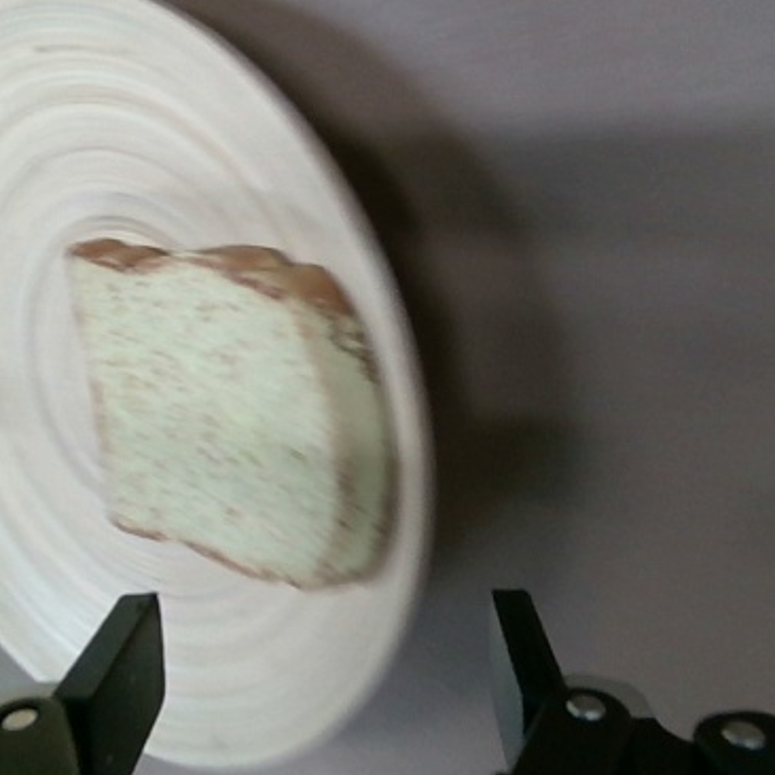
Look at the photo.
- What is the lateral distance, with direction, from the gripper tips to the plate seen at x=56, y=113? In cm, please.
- Roughly 10.6 cm to the left.
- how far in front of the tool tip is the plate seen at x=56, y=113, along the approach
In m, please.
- About 0.153 m along the axis.
